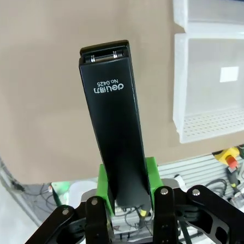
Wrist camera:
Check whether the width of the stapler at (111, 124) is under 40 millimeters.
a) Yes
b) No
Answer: a
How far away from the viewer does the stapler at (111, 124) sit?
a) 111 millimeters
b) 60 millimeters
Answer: a
